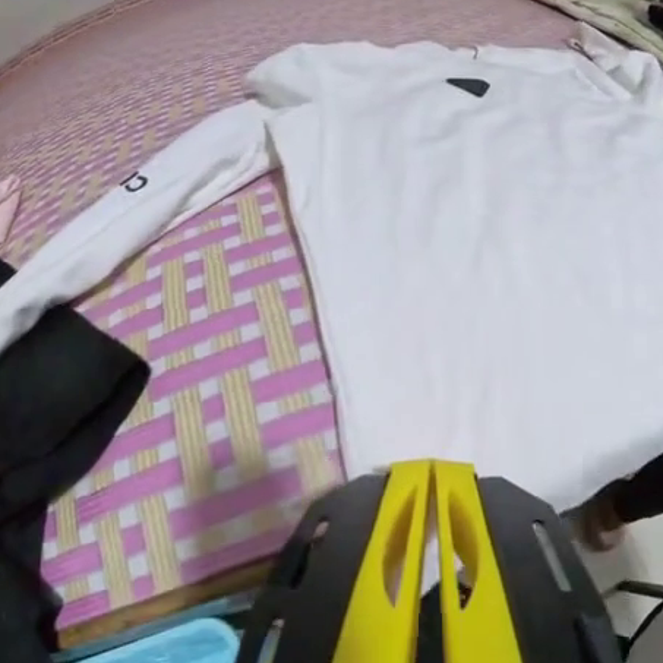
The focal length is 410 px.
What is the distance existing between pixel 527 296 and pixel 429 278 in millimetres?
71

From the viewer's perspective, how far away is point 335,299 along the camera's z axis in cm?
29.3

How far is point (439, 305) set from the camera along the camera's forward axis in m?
0.281

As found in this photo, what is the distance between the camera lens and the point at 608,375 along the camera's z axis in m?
0.236

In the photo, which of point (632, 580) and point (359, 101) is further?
point (632, 580)

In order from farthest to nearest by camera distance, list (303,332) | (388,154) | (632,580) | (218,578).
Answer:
(632,580), (388,154), (303,332), (218,578)

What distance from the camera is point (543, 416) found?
0.740 ft

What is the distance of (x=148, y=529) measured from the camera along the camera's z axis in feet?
0.736

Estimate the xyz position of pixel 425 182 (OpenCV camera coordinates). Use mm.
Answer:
(75, -136, 365)

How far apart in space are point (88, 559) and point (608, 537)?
1.183 metres

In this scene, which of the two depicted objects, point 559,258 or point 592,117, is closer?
point 559,258

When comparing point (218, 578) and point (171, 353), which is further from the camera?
point (171, 353)

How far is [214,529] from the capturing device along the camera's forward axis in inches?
8.61

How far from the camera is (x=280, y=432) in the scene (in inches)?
9.69

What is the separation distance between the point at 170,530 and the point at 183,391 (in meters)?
0.090

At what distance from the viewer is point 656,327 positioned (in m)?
0.253

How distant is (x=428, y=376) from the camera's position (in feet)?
0.822

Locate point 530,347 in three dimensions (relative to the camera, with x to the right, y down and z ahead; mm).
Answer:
(129, 6, 254)

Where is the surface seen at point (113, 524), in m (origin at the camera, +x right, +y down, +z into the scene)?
(-0.144, 0.106, 0.229)

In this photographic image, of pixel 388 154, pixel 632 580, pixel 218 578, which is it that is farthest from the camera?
pixel 632 580

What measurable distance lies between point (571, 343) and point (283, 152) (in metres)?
0.325

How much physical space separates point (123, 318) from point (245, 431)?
154mm

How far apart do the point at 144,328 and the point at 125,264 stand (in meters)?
0.088
